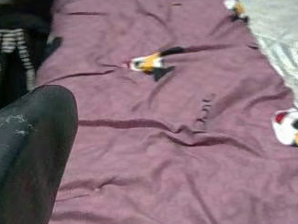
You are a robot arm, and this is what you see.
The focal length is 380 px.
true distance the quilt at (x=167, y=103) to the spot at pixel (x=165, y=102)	0.6 cm
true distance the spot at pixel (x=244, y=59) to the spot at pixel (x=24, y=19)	64.1 cm
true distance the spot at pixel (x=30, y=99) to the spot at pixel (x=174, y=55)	65.2 cm
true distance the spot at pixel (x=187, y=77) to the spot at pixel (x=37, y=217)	59.8 cm
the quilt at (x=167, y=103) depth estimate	61.4 cm
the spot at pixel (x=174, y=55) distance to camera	72.5 cm
